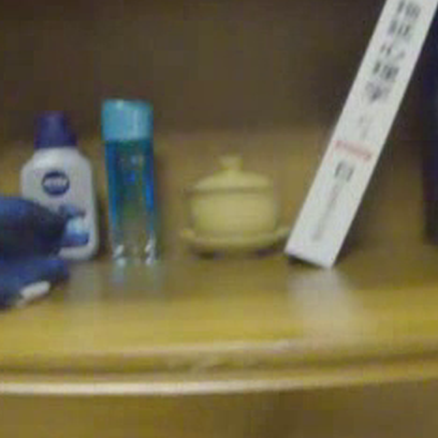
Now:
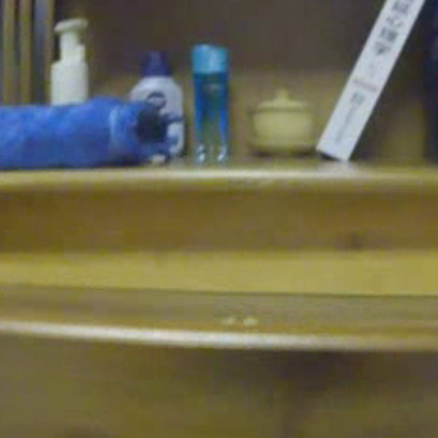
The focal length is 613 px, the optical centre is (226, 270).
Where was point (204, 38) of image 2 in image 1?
[122, 91]
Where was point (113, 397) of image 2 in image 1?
moved
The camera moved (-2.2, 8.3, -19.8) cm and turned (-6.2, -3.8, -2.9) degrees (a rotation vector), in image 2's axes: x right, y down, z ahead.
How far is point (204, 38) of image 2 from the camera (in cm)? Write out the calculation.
Match in image 1: (122, 91)
Lens distortion: too large to triangulate
Depth ≈ 71.5 cm
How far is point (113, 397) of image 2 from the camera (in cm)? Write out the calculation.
Match in image 1: it moved, so can't triangulate
Depth ≈ 17.7 cm
